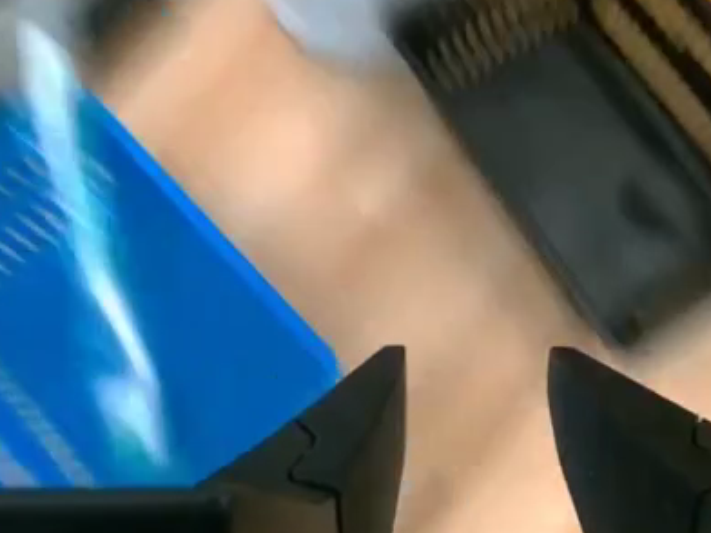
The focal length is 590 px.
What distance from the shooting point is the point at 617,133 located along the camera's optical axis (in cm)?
24.5

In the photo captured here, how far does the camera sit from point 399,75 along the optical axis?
268mm

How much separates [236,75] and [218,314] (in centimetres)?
11.1

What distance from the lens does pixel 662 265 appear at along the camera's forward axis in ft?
0.766

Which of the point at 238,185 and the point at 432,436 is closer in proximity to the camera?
the point at 432,436

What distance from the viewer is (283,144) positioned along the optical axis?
0.878ft

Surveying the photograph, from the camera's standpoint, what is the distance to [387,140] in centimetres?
26.2

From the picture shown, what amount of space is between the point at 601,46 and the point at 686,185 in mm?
73

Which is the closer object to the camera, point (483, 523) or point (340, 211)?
point (483, 523)

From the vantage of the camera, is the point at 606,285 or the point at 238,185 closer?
the point at 606,285

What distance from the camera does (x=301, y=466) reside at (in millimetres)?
65

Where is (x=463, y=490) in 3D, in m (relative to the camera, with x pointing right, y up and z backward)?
(0.043, -0.089, -0.228)

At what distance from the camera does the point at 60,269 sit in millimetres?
257

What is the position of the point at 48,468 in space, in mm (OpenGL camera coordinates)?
(-116, -77, -237)

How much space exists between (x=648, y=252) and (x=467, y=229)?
78 millimetres

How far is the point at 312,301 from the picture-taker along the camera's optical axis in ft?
0.825

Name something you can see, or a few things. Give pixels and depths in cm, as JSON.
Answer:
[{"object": "blue bin", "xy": [62, 307], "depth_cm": 25.4}]

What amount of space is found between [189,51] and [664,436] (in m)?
0.272
